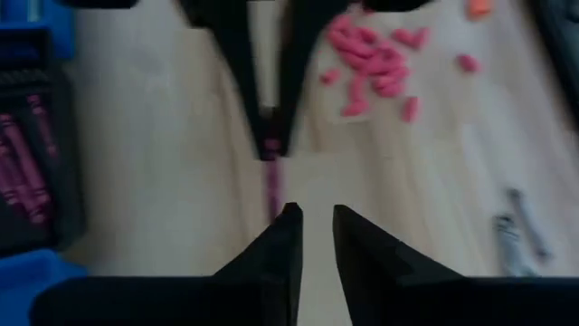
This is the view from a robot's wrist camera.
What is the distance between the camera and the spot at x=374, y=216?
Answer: Estimated at 27.1 centimeters.
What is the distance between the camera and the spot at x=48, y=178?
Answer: Estimated at 22.6 centimeters.
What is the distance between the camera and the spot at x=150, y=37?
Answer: Estimated at 27.4 centimeters.
